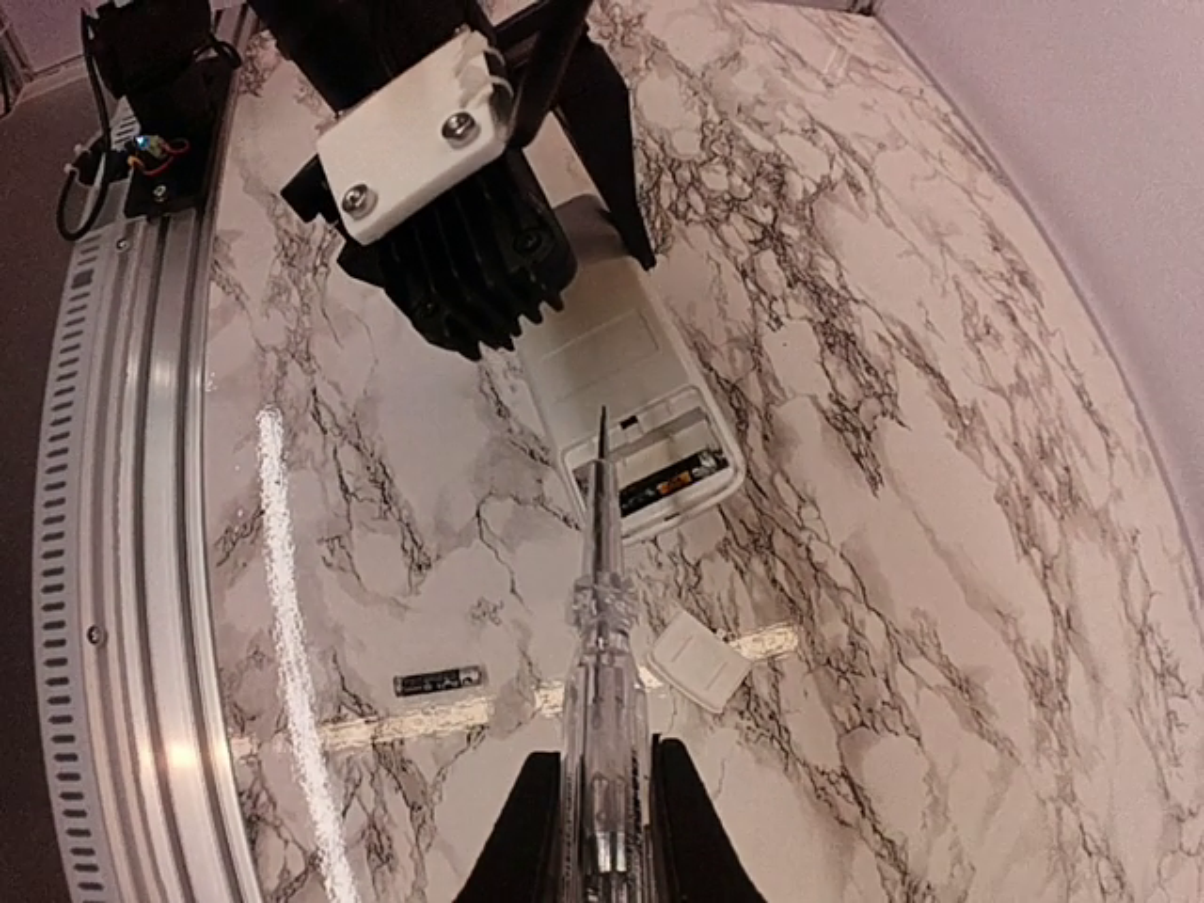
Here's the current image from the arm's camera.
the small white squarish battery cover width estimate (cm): 3.3
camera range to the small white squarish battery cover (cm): 31.5
